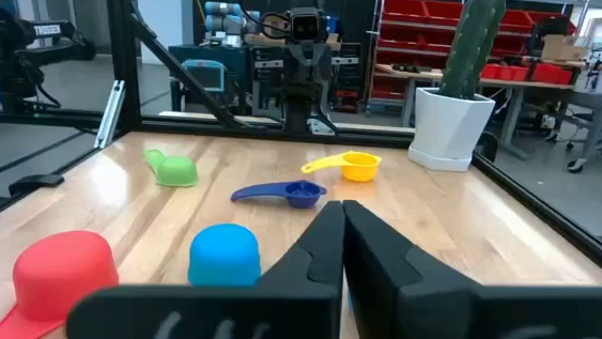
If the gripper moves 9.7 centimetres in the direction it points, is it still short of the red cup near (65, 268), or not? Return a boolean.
true
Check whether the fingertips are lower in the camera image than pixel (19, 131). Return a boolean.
True.
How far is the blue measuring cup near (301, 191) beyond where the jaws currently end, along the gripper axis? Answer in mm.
Something like 344 millimetres.
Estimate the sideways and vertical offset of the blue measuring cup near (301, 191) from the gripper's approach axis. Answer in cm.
You'd move 1.9 centimetres to the left and 16.6 centimetres down.
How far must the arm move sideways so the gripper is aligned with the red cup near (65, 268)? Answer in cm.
About 20.4 centimetres to the left.
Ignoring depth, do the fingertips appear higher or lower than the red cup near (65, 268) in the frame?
The fingertips are higher in the frame.
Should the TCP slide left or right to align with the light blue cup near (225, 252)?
left
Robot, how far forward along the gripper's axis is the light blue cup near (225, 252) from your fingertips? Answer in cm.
16.9 centimetres ahead.
